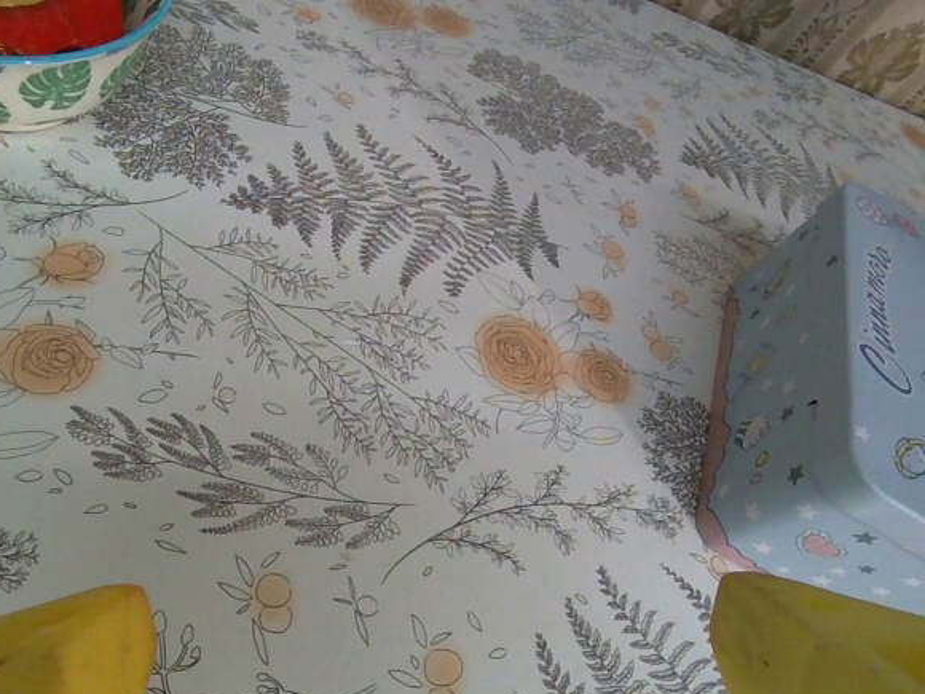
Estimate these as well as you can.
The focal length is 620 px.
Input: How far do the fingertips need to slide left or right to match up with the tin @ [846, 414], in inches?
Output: Close to 5.4 inches right.
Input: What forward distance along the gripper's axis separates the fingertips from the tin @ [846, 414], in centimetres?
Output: Estimated 10.9 centimetres.
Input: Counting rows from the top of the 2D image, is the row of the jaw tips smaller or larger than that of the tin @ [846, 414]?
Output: The row number is larger for the jaw tips.
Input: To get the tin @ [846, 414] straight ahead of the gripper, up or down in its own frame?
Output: It's down in the gripper's frame.
